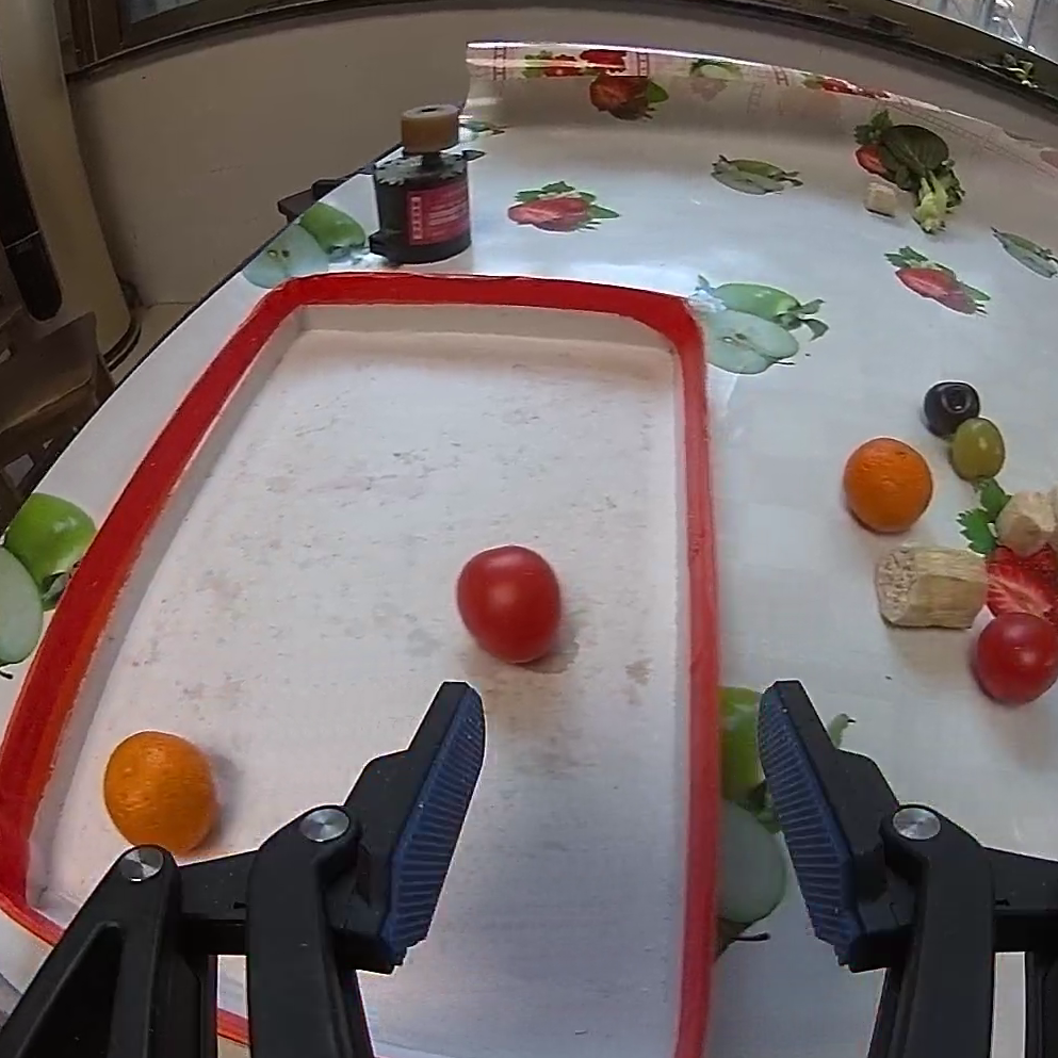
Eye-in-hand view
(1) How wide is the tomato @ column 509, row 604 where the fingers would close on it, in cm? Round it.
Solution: Approximately 3 cm.
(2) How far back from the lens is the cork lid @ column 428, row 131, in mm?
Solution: Approximately 302 mm.
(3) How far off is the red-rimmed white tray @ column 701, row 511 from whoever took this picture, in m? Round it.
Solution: Approximately 0.21 m.
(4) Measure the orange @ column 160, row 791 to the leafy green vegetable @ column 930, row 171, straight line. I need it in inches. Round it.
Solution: Approximately 27 in.
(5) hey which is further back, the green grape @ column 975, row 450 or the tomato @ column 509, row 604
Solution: The green grape.
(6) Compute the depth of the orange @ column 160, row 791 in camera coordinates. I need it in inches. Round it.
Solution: Approximately 5 in.
